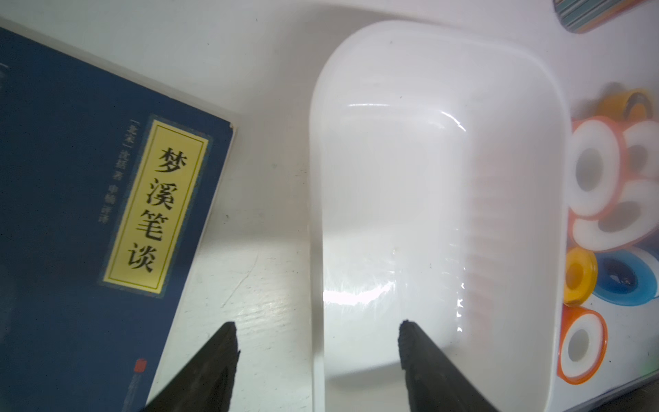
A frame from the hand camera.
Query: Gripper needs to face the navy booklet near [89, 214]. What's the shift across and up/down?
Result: Left: 0.131 meters; up: 0.025 meters
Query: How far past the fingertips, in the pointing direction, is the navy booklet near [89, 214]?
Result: 0.049 meters
